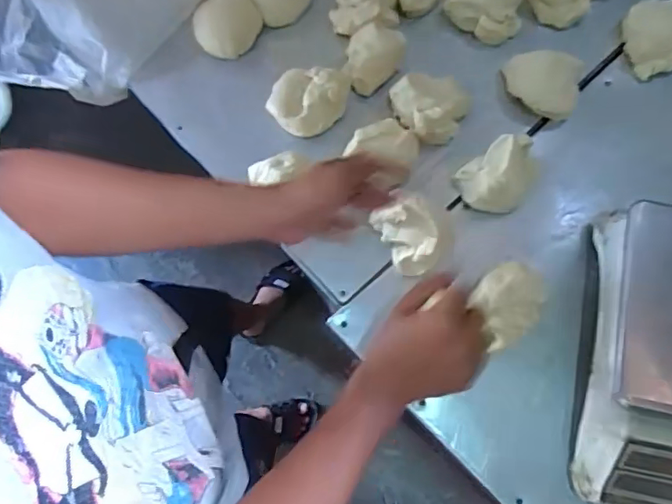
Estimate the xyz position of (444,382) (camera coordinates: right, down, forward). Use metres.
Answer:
(0.095, 0.114, 0.461)

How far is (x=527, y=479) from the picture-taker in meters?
0.61

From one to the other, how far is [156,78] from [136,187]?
39.9 cm

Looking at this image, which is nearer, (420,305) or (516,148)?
(420,305)

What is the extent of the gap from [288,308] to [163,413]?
1.00 meters

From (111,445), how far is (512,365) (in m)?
0.47

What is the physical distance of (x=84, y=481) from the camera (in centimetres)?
29.7

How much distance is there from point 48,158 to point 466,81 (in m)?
0.56

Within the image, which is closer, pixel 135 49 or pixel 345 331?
pixel 345 331

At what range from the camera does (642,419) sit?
533 millimetres

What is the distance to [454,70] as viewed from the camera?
2.524 feet

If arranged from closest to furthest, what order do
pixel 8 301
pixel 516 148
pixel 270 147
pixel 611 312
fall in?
1. pixel 8 301
2. pixel 611 312
3. pixel 516 148
4. pixel 270 147

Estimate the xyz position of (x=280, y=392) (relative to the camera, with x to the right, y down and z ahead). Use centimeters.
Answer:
(-14.6, 37.1, 139.6)

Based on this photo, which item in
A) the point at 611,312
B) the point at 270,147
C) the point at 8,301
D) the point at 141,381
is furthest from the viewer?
the point at 270,147

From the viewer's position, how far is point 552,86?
682 mm

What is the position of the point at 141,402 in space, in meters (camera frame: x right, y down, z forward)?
(-0.157, 0.122, 0.429)

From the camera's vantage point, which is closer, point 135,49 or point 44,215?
point 44,215

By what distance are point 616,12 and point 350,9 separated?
37.9 centimetres

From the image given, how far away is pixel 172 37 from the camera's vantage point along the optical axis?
2.627 ft

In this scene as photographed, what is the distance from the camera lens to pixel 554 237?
68.3 cm

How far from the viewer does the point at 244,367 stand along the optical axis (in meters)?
1.41

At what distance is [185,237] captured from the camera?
48.0cm

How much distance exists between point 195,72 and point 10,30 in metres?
0.34
